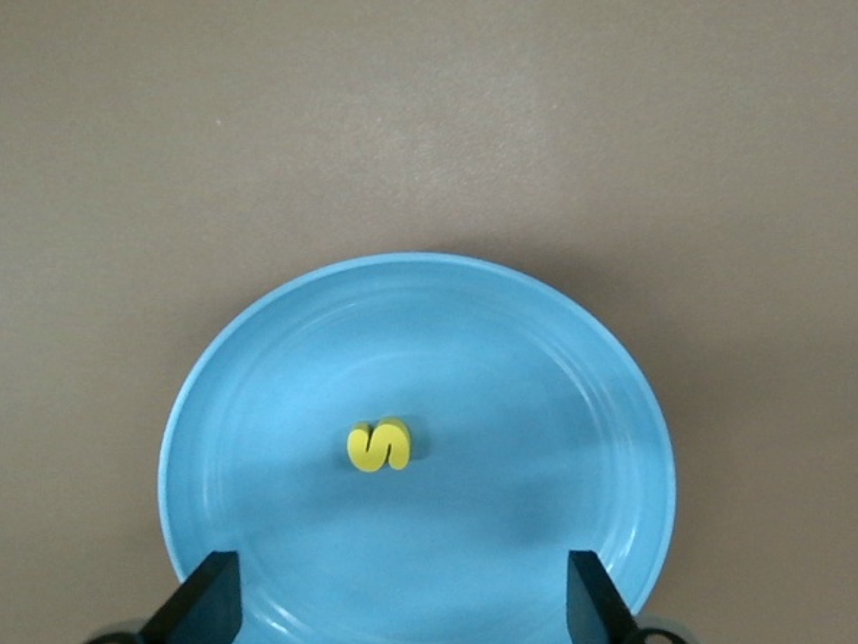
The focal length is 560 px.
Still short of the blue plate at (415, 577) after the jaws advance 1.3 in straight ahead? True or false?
true
